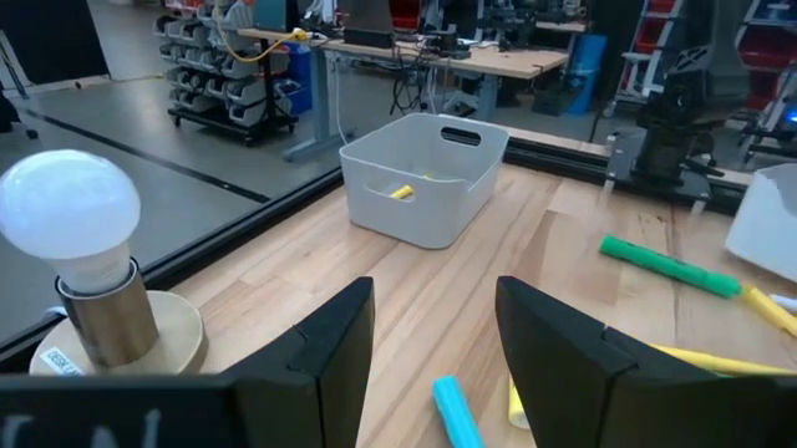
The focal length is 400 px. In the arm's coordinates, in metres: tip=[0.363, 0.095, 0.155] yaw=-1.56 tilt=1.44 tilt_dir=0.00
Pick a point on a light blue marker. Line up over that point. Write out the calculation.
Light blue marker: at (455, 412)
Where the gripper would land: below the picture
Error right in the picture ≈ 0.032 m
Error up in the picture ≈ 0.077 m
Picture right, in the arm's axes = (cos(yaw), sin(yaw)) = (cos(-1.56), sin(-1.56)) = (0.011, -1.000)
Picture up, in the arm's axes = (-sin(yaw), cos(yaw)) = (1.000, 0.011)
Move = error right × picture right + error up × picture up = 0.032 × (0.011, -1.000) + 0.077 × (1.000, 0.011) = (0.077, -0.031) m
Goal = tip + move = (0.363, 0.095) + (0.077, -0.031) = (0.440, 0.064) m
Distance to move = √(0.077² + (-0.031)²) = 0.083 m
Lined up already (within 0.02 m)? 0.083 ≥ 0.02, so no
